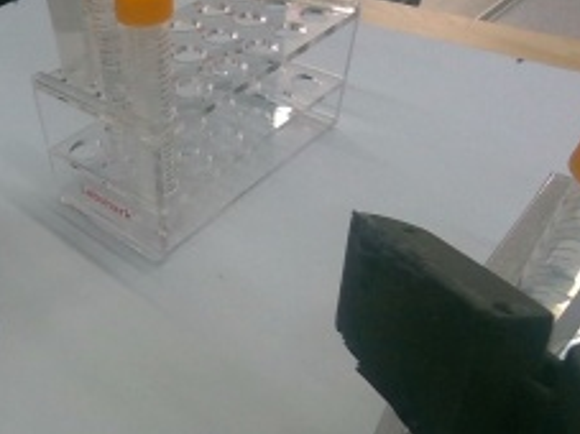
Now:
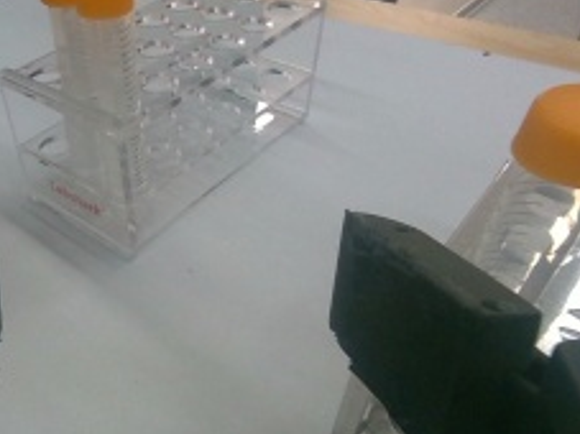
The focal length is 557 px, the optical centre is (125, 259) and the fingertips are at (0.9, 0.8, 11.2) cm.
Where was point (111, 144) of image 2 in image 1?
[144, 149]
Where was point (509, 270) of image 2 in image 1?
[554, 285]
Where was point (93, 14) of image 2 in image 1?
[131, 20]
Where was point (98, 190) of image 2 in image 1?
[129, 194]
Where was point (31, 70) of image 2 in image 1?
[64, 73]
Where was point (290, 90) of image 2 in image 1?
[320, 96]
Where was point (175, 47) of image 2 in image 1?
[207, 52]
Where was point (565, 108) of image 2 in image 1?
out of view
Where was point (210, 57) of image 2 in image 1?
[244, 63]
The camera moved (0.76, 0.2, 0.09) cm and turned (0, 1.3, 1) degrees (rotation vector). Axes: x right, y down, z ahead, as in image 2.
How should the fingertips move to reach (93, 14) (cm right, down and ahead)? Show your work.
Same point in image 1: (131, 20)
Lens distortion: small
Corrected for the turn = (131, 20) rotated by (0, -1.3, -1) degrees = (114, 20)
Disparity in x = 114 - 93 = 21 px
Pixels from centre = 114 - 125 = -11 px
Depth = (focal length · move right - pixels from centre · move ahead) / disparity = (557 · 0.76 - (-11) · 0.09) / 21 = (423.32 - (-0.99)) / 21 = 424.31 / 21 = 20.2 cm
Right of the camera = (x - centre x) · depth / focal length = (93 - 125) · 20.2 / 557 = -1.2 cm
Down from the camera = (y - centre y) · depth / focal length = (14 - 259) · 20.2 / 557 = -8.9 cm
Offset = (right, down, depth) - fingertips = (-1.2, -8.9, 20.2) - (0.9, 0.8, 11.2) = (-2.1, -9.7, 9.0) cm
Between the fingers? no
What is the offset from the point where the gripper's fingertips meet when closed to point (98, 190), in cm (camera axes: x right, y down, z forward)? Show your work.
Same point in image 1: (129, 194)
Lens distortion: small
Corrected for the turn = (129, 194) rotated by (0, -1.3, -1) degrees = (115, 194)
Disparity in x = 115 - 98 = 17 px
Pixels from centre = 115 - 125 = -10 px
Depth = (focal length · move right - pixels from centre · move ahead) / disparity = (557 · 0.76 - (-10) · 0.09) / 17 = (423.32 - (-0.9)) / 17 = 424.22 / 17 = 25.0 cm
Right of the camera = (x - centre x) · depth / focal length = (98 - 125) · 25.0 / 557 = -1.2 cm
Down from the camera = (y - centre y) · depth / focal length = (190 - 259) · 25.0 / 557 = -3.1 cm
Offset = (right, down, depth) - fingertips = (-1.2, -3.1, 25.0) - (0.9, 0.8, 11.2) = (-2.1, -3.9, 13.8) cm
Between the fingers? no
